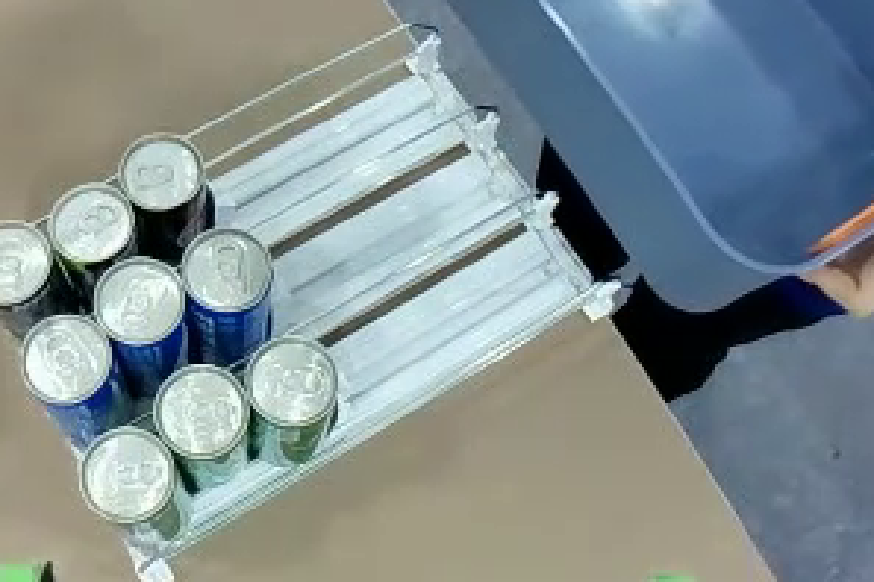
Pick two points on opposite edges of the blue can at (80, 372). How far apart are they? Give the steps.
True size ≈ 4.7 cm
Edges: (39, 399), (111, 353)
Apparent size = √((111 − 39)² + (399 − 353)²) = 85 px
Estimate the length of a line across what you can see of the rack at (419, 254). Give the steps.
True size ≈ 25.9 cm
Edges: (193, 132), (377, 430)
Apparent size = √((377 − 193)² + (430 − 132)²) = 350 px
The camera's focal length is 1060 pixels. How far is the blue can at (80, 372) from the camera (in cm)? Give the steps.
Distance = focal length × true size / apparent size = 1060 × 4.7 / 85 = 58.6 cm
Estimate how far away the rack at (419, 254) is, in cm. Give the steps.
Distance = focal length × true size / apparent size = 1060 × 25.9 / 350 = 78.4 cm
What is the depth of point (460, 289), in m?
0.74
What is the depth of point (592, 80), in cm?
47.5
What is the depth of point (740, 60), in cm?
55.7
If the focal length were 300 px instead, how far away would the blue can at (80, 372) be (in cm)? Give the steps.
Distance = focal length × true size / apparent size = 300 × 4.7 / 85 = 16.6 cm
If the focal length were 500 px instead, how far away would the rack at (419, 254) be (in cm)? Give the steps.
Distance = focal length × true size / apparent size = 500 × 25.9 / 350 = 37.0 cm
